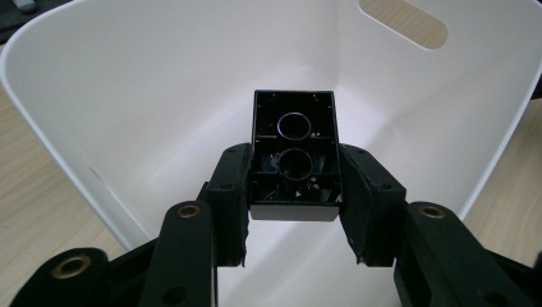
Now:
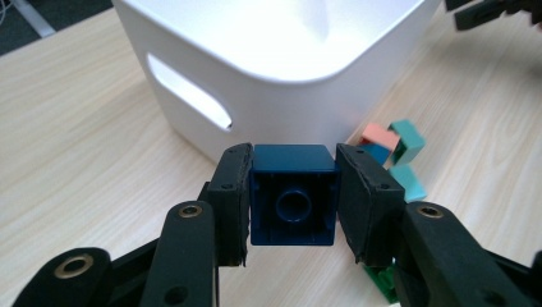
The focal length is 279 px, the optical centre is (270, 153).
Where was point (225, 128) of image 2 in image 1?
hidden
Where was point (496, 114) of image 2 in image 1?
[524, 202]
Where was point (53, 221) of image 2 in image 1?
out of view
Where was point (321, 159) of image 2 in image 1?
moved
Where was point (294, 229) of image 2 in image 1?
moved
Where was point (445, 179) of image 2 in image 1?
hidden
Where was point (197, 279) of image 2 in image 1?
on the gripper
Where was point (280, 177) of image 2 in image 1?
moved
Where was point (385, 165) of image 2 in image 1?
hidden
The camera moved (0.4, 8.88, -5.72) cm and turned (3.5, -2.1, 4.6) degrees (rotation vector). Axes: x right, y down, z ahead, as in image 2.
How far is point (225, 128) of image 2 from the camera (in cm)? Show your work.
In image 1: hidden, so can't triangulate
Depth ~ 18.3 cm
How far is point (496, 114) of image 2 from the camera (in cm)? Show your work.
In image 1: (524, 202)
Lens distortion: small
Corrected for the turn = (524, 202) rotated by (-3.5, 2.1, -4.6) degrees = (550, 200)
Disparity in y = 200 - 114 = 86 px
Pixels from centre = 200 - 153 = 47 px
Depth = (focal length * move down - pixels from centre * move ahead) / disparity = (279 * 8.88 - 47 * (-5.72)) / 86 = (2477.52 - (-268.84)) / 86 = 2746.36 / 86 = 31.9 cm
